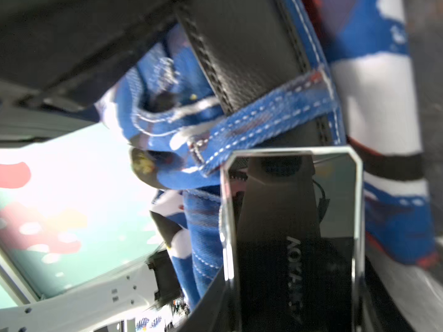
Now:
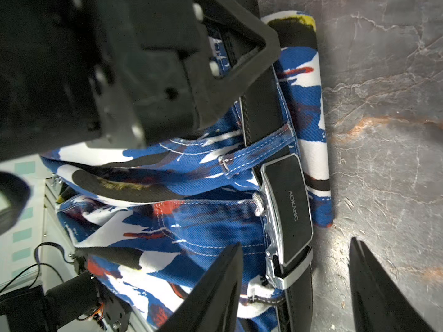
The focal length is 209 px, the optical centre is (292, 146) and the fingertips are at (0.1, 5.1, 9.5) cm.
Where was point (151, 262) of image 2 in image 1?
[180, 246]
